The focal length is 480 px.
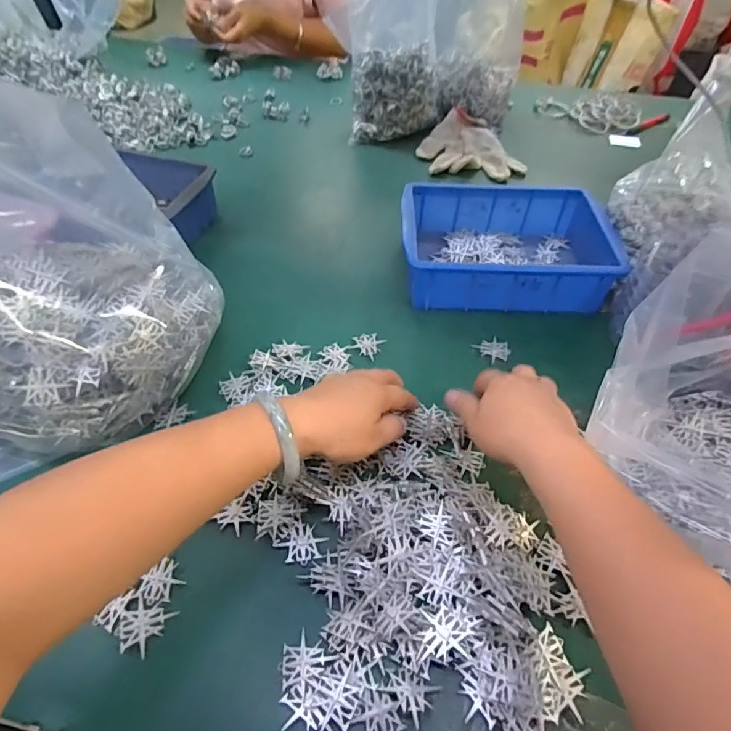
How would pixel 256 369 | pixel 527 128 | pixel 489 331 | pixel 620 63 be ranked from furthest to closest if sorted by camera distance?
1. pixel 620 63
2. pixel 527 128
3. pixel 489 331
4. pixel 256 369

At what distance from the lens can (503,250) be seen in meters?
0.62

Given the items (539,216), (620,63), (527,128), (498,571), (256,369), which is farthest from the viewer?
(620,63)

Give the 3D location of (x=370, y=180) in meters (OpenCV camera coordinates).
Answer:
(0.007, -0.295, 0.760)

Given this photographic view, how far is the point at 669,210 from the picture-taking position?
1.853 ft

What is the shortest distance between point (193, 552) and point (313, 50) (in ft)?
3.90

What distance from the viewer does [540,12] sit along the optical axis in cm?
192.5

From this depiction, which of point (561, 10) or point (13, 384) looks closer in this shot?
point (13, 384)

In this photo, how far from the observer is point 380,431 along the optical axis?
14.43 inches

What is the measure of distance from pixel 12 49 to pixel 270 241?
2.554 feet

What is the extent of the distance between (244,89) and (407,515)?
921mm

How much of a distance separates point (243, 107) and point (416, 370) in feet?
2.27

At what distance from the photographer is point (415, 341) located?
0.54m

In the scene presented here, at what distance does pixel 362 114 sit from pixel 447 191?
0.30 m

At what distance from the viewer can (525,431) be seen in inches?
13.09

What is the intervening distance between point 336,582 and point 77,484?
19.3 cm

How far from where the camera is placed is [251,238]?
0.65m

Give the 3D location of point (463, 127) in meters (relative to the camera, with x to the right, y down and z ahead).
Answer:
(0.170, -0.413, 0.829)

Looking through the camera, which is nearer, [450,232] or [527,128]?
[450,232]

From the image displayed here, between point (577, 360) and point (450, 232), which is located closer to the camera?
point (577, 360)

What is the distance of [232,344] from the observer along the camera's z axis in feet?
1.74

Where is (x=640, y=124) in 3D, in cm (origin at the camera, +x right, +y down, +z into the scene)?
(50.0, -43.9, 86.8)

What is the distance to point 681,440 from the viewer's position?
1.303 feet
